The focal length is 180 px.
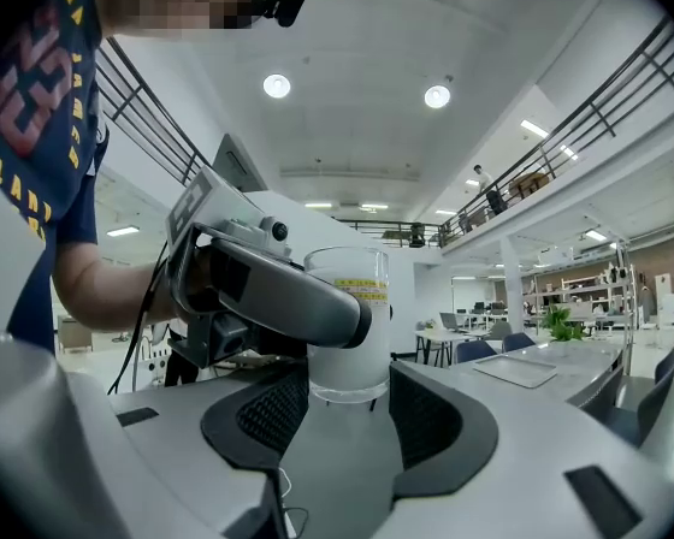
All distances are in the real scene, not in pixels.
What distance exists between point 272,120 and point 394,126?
3718 millimetres

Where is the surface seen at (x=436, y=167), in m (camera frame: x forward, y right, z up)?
(5.457, 3.476, 3.628)

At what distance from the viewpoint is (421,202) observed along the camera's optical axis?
716.6 cm

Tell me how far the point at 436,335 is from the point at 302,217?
318.0cm

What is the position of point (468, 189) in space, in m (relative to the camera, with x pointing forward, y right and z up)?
(6.105, 5.368, 3.330)

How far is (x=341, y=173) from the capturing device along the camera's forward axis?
6.735 m

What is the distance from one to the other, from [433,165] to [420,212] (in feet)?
7.536

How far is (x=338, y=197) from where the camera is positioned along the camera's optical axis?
8207 millimetres

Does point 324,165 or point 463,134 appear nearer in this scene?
point 463,134

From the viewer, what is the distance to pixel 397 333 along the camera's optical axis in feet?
11.283

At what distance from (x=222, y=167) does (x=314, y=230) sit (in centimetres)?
446.1

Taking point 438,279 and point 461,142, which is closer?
point 461,142

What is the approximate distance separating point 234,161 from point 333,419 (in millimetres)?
7341

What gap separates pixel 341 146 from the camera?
558.5cm

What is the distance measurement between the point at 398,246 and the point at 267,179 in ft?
16.304

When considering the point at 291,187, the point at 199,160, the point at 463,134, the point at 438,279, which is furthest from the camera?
the point at 291,187

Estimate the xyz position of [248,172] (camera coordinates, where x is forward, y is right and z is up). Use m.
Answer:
(5.899, -3.254, 3.556)

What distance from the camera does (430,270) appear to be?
20.971 ft

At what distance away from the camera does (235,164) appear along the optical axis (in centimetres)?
541.0

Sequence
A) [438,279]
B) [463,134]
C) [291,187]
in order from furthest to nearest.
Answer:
[291,187], [438,279], [463,134]

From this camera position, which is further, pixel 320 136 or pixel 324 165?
pixel 324 165

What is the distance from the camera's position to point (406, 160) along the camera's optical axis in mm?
5998

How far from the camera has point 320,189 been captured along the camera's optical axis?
24.994ft
